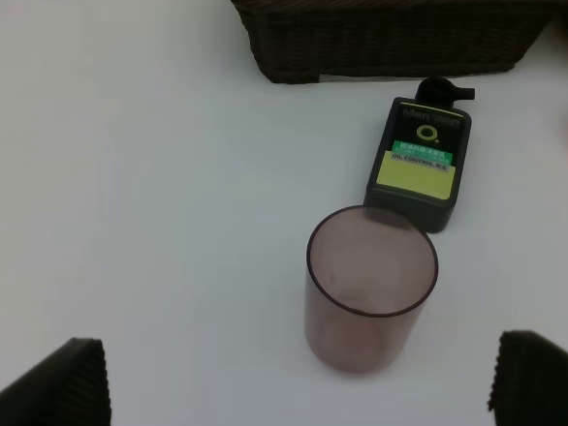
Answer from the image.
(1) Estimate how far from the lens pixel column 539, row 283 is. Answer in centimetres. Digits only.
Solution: 42.0
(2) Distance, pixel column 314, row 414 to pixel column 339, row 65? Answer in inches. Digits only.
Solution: 11.8
